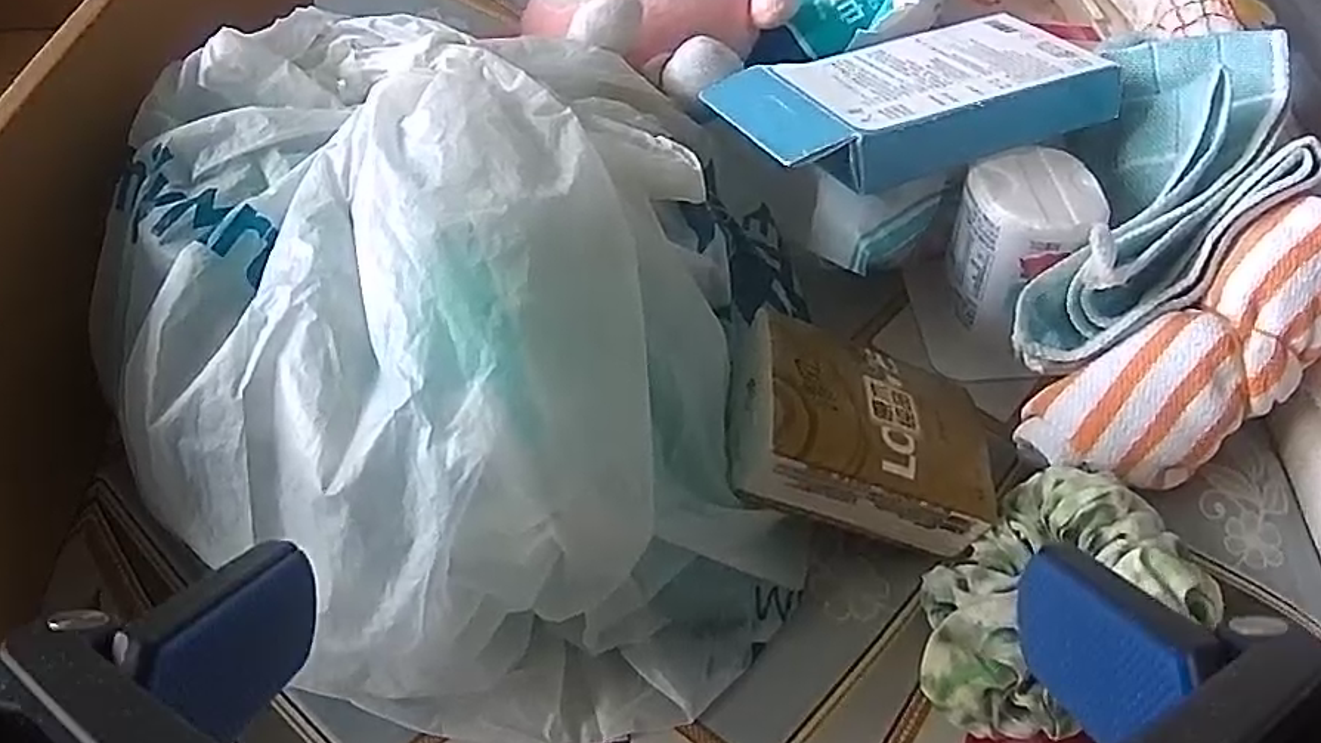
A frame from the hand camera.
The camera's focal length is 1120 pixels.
**Question:** Turning the camera which way, right or left, would fail to move the cardboard box at pixel (913, 105) toward the centre of the frame?
**Answer:** Left.

**Question:** If the cardboard box at pixel (913, 105) is the target, which direction of camera turn would correct the aim, right or left?
**Answer:** Right.

**Question:** If each half of the frame held a separate inventory, which half's inventory, left or right, would be missing the blue towel at pixel (1193, 158)?
**Answer:** Left.

